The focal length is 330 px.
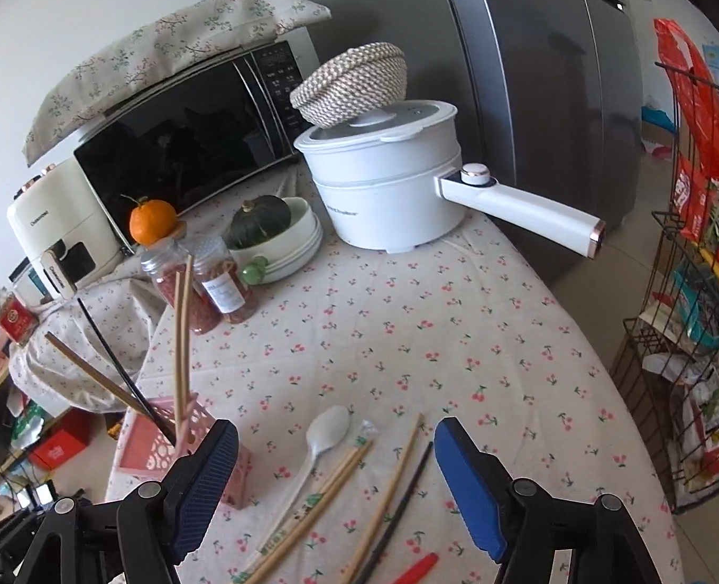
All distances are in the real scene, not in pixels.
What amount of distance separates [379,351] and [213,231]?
45.9 centimetres

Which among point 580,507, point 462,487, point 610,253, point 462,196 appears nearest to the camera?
point 580,507

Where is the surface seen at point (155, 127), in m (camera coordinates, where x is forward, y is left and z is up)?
(0.442, 0.349, 0.309)

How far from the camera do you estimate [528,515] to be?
5.8cm

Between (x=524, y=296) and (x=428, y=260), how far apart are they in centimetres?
14.0

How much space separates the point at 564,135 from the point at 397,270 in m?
0.46

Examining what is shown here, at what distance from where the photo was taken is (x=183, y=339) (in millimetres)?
199

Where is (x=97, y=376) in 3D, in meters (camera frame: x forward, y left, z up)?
(0.207, 0.226, -0.064)

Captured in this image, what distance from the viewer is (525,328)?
1.020ft

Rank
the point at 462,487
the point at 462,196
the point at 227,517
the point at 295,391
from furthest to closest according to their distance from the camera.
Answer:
the point at 462,196 → the point at 295,391 → the point at 227,517 → the point at 462,487

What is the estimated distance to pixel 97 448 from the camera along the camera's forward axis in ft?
2.24

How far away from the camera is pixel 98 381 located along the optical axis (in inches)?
8.14

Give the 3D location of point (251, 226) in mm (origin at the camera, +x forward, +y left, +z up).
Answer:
(449, 154, 97)

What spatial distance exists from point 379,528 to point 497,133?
1.811 feet

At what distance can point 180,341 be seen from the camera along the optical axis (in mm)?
198

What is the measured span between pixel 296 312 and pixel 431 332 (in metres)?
0.18

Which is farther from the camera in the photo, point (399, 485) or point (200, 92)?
point (200, 92)

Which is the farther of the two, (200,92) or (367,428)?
(200,92)

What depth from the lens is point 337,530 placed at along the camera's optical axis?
0.676 feet

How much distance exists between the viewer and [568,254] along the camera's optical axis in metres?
0.71

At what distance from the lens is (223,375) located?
1.206 feet

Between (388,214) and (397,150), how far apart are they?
0.291 feet

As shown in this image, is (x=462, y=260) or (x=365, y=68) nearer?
(x=365, y=68)
